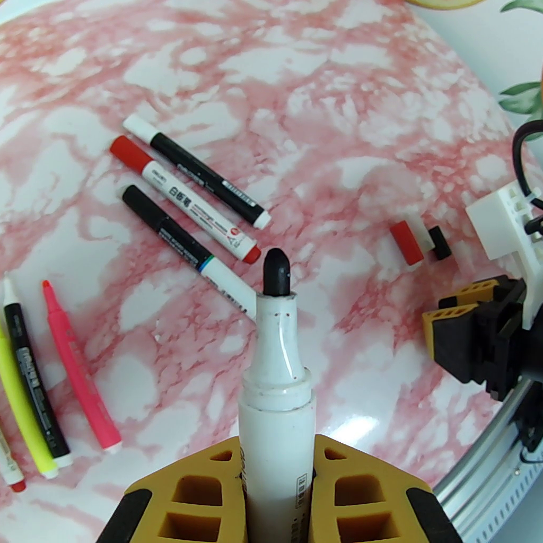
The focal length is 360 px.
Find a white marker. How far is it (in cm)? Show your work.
Location: (278, 399)
Opposite edges: (240, 395), (314, 395)
Span in the image = 314 - 240 = 74 px
True span ≈ 1.3 cm
Depth = focal length × true span / span in the image = 360 × 1.3 / 74 = 6.3 cm
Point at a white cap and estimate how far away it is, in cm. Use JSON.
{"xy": [139, 127], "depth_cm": 25.1}
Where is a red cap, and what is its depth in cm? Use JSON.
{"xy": [124, 149], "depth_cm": 24.3}
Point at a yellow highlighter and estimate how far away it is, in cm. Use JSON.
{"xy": [7, 366], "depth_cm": 17.5}
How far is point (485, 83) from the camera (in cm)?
49.7
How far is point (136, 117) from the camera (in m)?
0.25
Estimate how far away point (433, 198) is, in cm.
33.8
